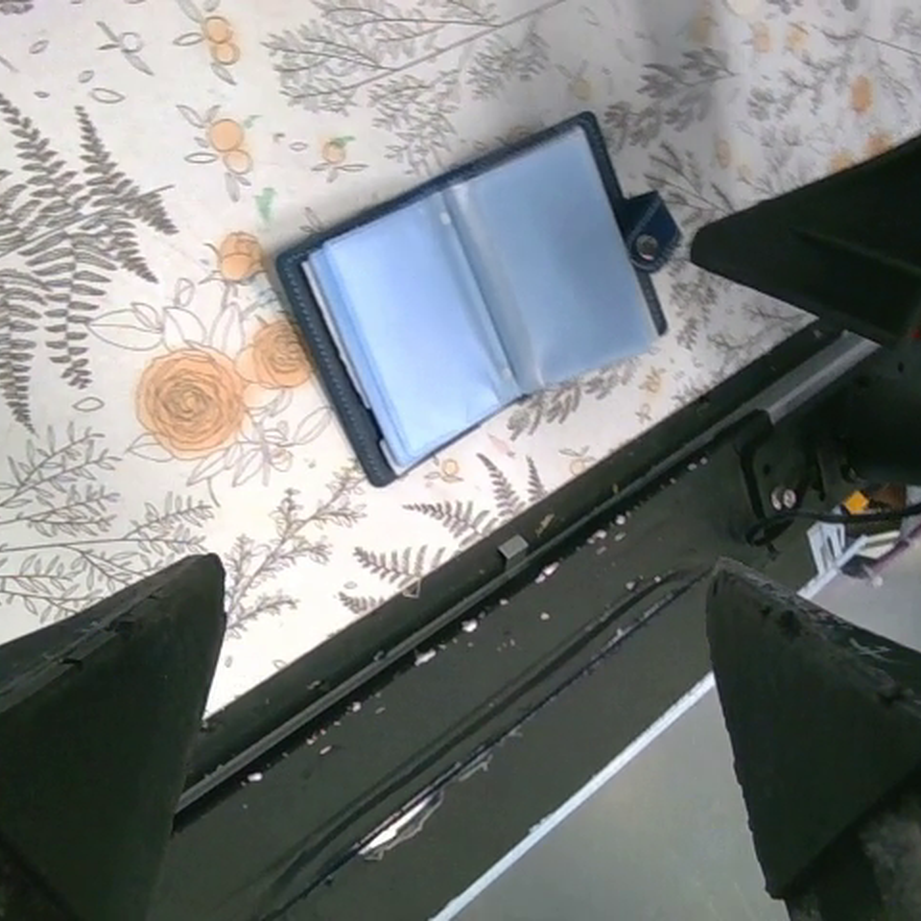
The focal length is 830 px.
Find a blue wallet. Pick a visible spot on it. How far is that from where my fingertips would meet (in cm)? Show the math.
Where the fingertips would meet: at (458, 573), depth ≈ 14.9 cm
Blue wallet: at (469, 296), depth ≈ 35.2 cm
Ahead = object depth − fingertip depth = 35.2 − 14.9 = 20.3 cm
Right of the fingertips ≈ 0.2 cm
Down from the fingertips ≈ -9.2 cm
Distance = √(ahead² + right² + down²) = √(20.3² + 0.2² + (-9.2)²) = 22.3 cm
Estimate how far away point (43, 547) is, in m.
0.29
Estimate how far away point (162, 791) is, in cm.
11.9
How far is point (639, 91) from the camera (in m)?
0.40
